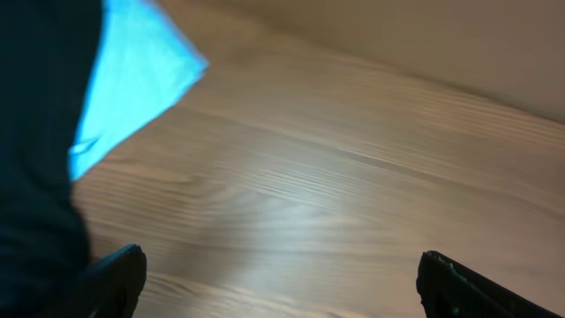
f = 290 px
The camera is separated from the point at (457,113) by 0.469 metres.
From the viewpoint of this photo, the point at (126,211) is 0.342 metres away.
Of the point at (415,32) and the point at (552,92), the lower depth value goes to the point at (415,32).
